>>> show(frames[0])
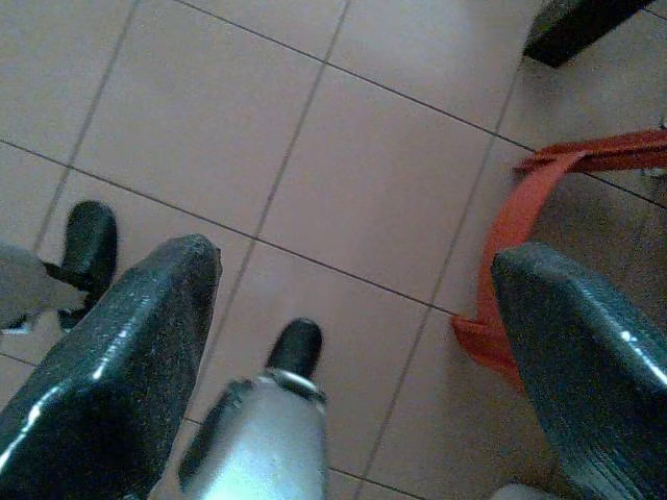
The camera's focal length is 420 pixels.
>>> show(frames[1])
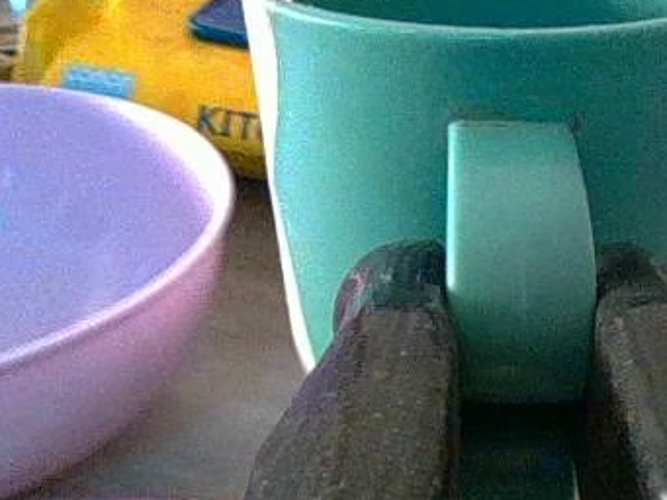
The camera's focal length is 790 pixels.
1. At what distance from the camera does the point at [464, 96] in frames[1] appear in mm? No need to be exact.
It's about 96 mm away.
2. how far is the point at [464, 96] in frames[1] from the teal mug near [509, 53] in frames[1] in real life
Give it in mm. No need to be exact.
Looks like 8 mm.
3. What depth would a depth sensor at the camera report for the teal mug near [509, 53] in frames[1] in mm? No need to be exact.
About 92 mm.
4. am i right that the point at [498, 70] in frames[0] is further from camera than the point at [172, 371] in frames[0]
yep
